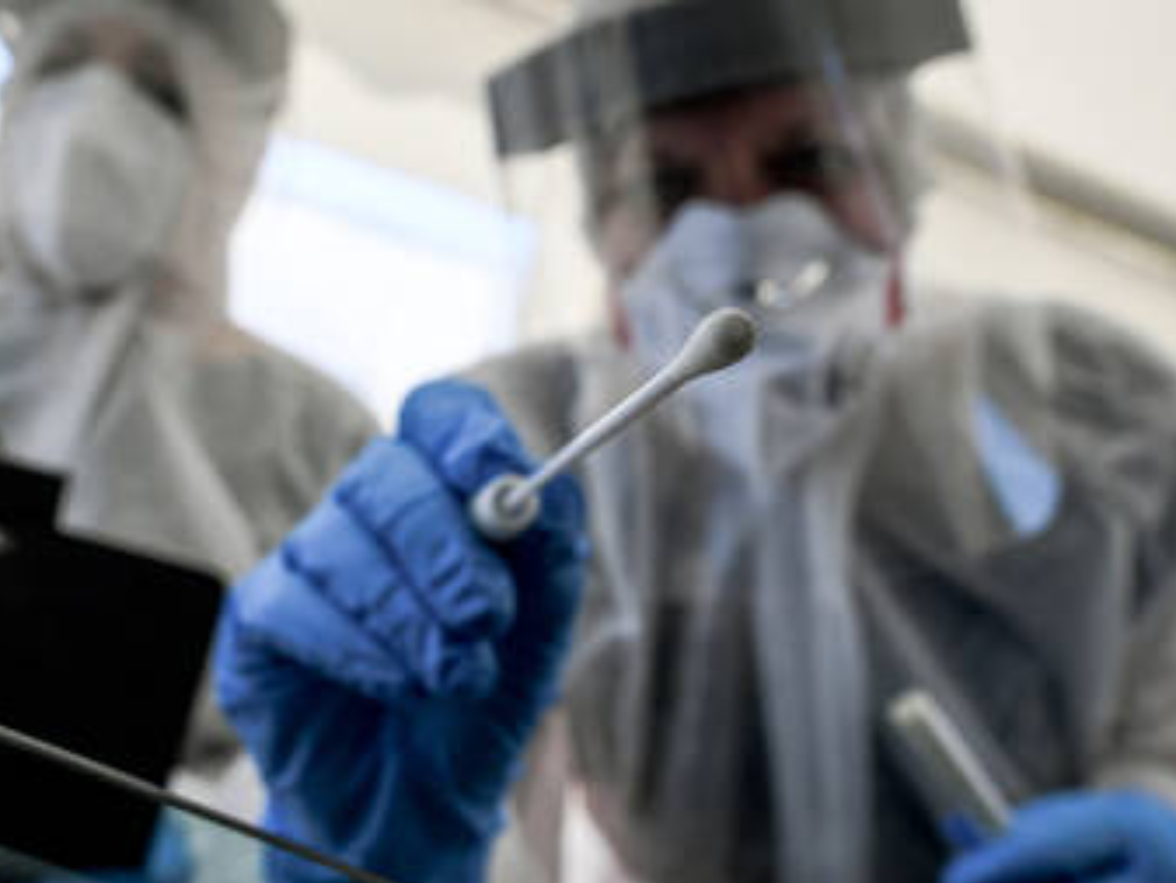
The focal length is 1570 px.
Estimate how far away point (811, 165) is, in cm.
81.1
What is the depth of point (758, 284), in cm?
76.3
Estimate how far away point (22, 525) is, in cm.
65.6
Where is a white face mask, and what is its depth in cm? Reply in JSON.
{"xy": [755, 277], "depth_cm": 76.0}
